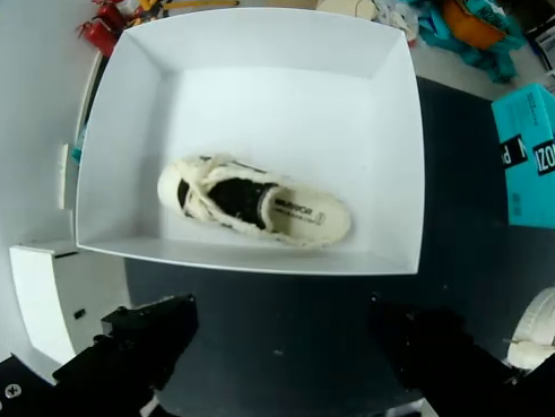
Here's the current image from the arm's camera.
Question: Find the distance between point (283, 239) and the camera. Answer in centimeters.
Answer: 27.6 centimeters

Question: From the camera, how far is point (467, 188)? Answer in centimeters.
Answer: 34.6 centimeters

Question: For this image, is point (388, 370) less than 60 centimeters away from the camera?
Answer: Yep

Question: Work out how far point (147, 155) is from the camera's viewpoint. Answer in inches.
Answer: 13.6 inches

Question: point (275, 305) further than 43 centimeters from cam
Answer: Nope

